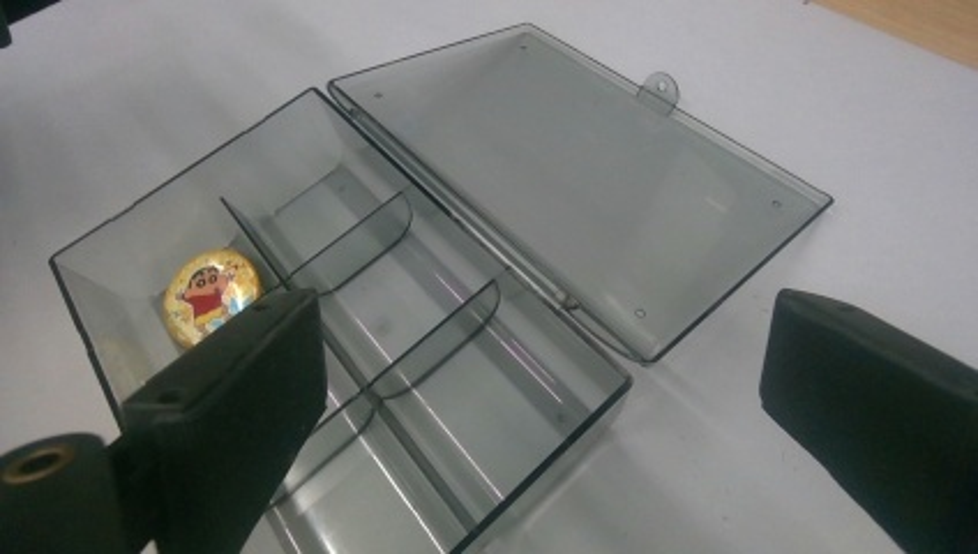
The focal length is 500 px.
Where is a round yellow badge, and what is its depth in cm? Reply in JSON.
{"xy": [215, 287], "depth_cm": 21.1}
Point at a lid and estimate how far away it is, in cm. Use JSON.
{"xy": [619, 201], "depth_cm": 22.0}
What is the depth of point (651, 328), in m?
0.191
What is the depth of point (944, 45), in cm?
26.2
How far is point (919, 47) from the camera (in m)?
0.238
